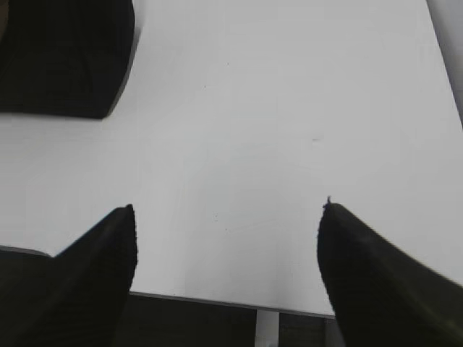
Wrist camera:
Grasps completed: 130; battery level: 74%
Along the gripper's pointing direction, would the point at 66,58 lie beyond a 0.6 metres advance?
nope
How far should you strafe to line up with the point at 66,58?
0.145 metres left, roughly.
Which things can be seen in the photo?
White tabletop, dark object, gripper fingers
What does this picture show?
A mostly bare white tabletop seen from above, with a dark object at the upper left and two dark gripper fingers at the bottom.
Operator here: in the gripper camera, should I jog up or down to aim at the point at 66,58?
In the picture, up.
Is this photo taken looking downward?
Yes, it is.
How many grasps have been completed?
130 grasps have been completed.
